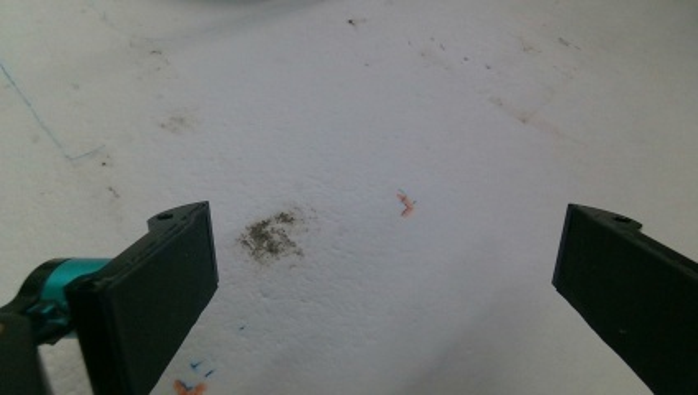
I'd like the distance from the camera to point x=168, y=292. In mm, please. 72 millimeters
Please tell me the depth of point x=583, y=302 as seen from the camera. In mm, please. 86 millimeters
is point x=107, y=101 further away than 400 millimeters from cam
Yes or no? no
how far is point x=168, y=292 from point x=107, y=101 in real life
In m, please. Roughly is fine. 0.13 meters
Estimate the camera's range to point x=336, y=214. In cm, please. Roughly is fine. 14 centimeters
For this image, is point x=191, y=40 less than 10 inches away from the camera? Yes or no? yes
